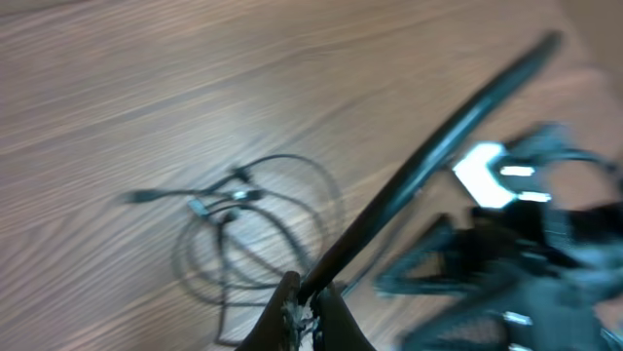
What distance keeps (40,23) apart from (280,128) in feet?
1.055

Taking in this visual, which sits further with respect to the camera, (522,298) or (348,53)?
(348,53)

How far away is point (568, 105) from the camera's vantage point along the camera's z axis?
644 mm

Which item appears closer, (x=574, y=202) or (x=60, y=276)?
(x=60, y=276)

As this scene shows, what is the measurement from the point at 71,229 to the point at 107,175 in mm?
70

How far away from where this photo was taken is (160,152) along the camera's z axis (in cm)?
39.4

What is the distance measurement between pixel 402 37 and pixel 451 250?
439mm

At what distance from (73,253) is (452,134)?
0.408 m

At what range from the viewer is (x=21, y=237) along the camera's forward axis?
0.333 meters

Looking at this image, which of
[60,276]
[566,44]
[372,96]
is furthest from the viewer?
[566,44]

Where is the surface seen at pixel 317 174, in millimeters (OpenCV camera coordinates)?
(7, -3, 448)

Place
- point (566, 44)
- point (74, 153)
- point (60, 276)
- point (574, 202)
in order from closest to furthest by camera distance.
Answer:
point (60, 276), point (74, 153), point (574, 202), point (566, 44)

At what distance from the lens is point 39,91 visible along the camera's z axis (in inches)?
14.58

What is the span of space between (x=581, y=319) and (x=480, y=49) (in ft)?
1.891

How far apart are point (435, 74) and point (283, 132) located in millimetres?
305

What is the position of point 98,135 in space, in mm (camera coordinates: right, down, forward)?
(-258, -49, 378)

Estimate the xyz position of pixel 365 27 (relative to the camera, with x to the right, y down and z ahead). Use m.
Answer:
(0.090, -0.252, 0.537)

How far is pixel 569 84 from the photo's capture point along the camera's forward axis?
66.3 cm

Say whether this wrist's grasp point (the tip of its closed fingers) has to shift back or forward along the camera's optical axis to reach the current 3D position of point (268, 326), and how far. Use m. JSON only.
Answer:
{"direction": "back", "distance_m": 0.034}

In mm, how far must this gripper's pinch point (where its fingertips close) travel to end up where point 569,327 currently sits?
159

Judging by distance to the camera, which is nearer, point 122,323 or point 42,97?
point 122,323

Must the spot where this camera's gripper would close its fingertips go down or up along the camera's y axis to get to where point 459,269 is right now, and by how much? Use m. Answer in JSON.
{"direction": "down", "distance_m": 0.039}

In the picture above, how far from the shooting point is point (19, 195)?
34.2 centimetres

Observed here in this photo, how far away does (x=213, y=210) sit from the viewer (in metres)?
0.396

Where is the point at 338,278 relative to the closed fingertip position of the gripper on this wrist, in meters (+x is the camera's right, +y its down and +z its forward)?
(0.035, 0.102, 0.326)

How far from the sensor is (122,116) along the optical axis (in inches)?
15.39

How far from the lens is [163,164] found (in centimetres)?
39.2
